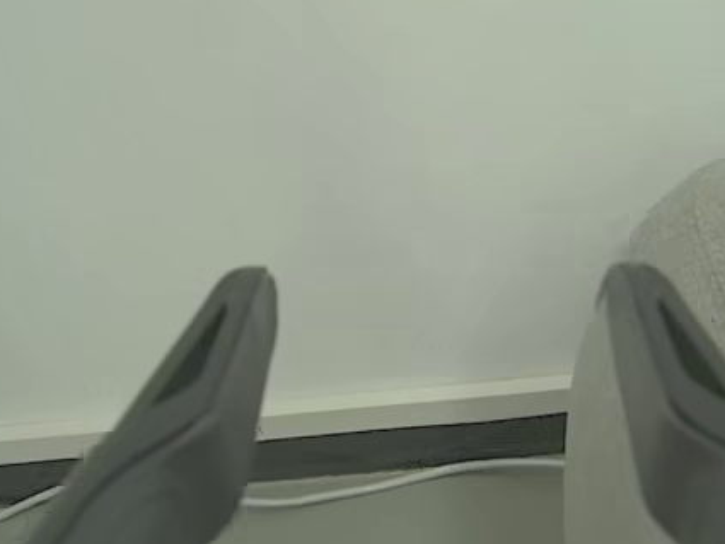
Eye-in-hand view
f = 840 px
Query: What distance is point x=159, y=200 from the camera at in mm? Roughly is fine.
Result: 464
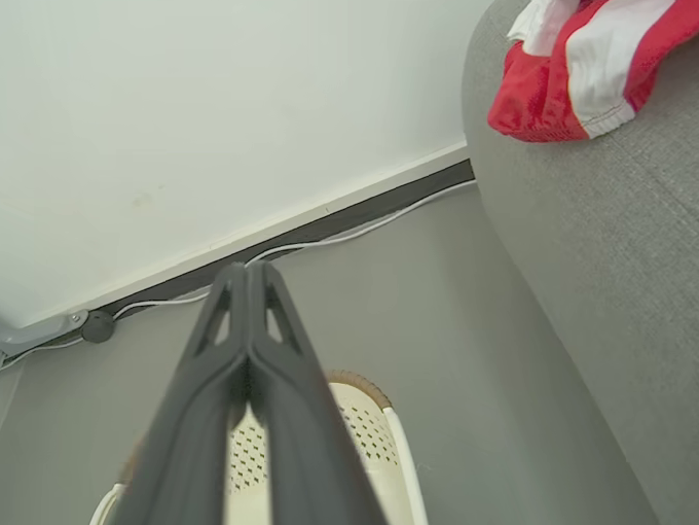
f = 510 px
Query: What distance is point x=119, y=22 from the camera at in mm? Roughly is fine.
Result: 519
